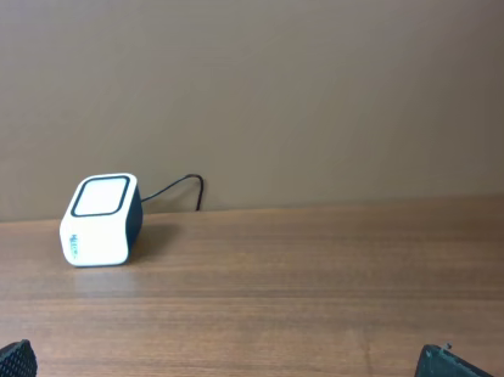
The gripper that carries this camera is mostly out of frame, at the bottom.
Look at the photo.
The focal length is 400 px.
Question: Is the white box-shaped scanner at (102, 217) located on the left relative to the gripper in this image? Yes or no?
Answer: yes

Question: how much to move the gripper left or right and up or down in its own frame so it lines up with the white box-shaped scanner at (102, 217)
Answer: 15.9 cm left, 13.7 cm down

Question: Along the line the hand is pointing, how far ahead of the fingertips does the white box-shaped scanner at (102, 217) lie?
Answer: 38.5 cm

